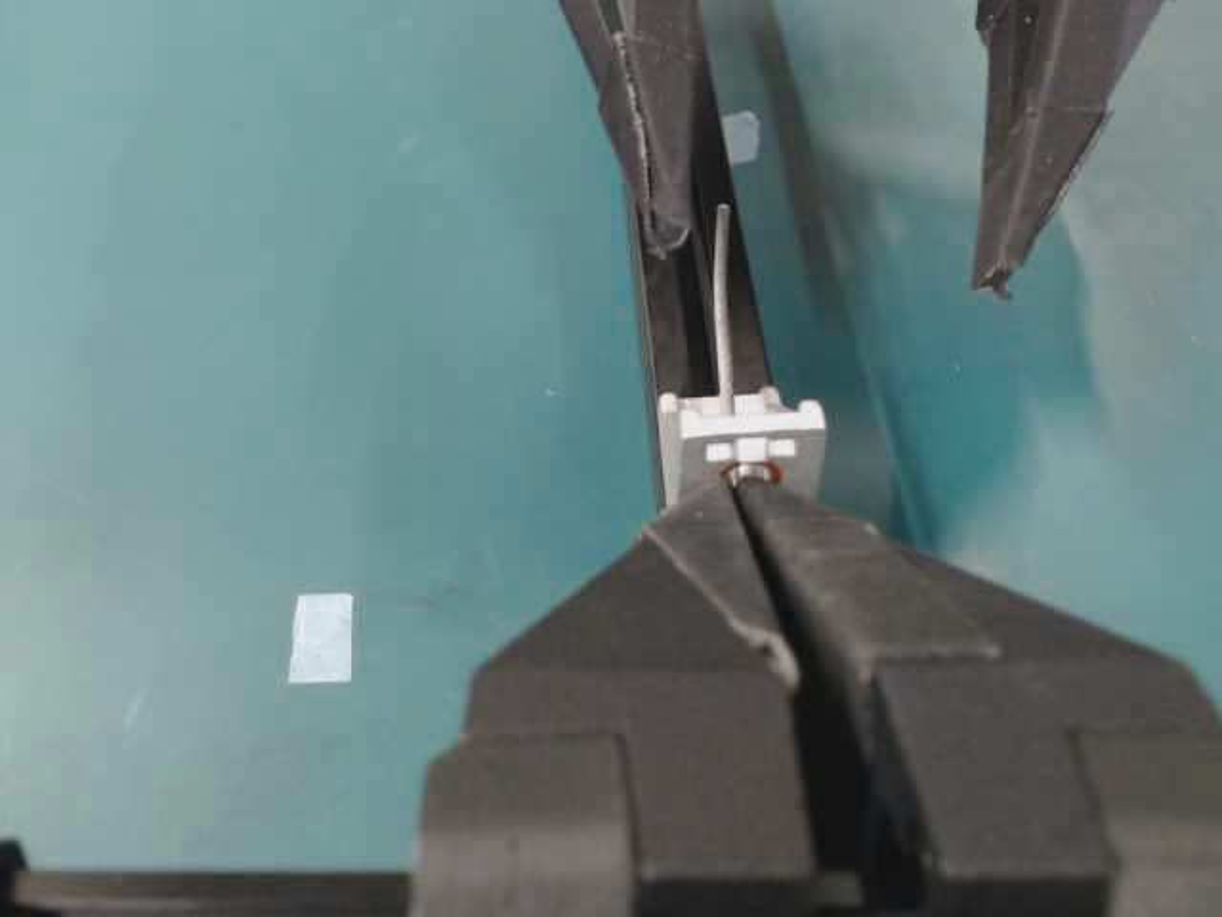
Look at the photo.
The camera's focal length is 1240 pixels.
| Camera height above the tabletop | 190 millimetres |
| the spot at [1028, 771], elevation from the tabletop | 130 millimetres |
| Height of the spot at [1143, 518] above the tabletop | 0 millimetres |
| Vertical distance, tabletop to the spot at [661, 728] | 129 millimetres |
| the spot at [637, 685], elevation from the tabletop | 128 millimetres |
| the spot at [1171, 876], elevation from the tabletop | 132 millimetres |
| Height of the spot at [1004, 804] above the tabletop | 131 millimetres |
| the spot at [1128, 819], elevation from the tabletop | 132 millimetres |
